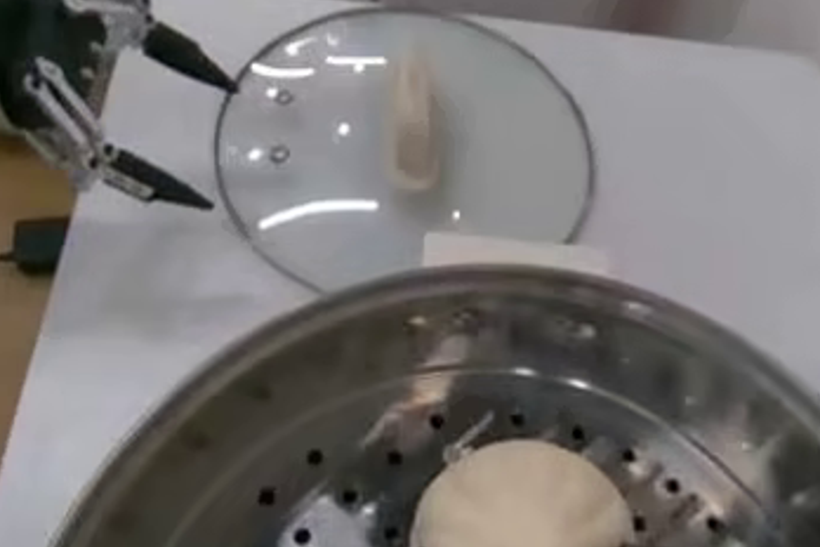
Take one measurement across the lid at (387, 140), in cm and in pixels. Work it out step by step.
True span ≈ 28.2 cm
Endpoints: (216, 175), (574, 102)
Apparent span = √((574 − 216)² + (175 − 102)²) = 365 px
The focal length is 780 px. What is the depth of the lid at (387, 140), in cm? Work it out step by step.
Distance = focal length × true span / apparent span = 780 × 28.2 / 365 = 60.3 cm
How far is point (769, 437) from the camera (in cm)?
30.8
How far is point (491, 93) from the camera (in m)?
0.613
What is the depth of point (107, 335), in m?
0.498
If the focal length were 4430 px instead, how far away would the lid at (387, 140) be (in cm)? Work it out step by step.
Distance = focal length × true span / apparent span = 4430 × 28.2 / 365 = 342.3 cm
